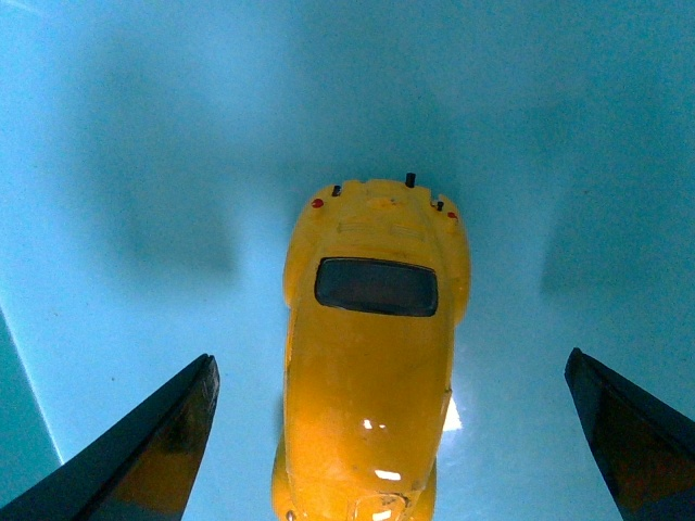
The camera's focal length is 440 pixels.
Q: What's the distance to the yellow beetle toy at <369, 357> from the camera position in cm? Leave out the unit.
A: 8.3
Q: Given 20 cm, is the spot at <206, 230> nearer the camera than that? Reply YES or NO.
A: YES
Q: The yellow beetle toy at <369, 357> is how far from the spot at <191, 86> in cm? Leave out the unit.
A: 8.8
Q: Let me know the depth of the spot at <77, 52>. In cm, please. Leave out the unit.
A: 11.7
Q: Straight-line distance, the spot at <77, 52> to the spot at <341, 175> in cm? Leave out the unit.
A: 7.9
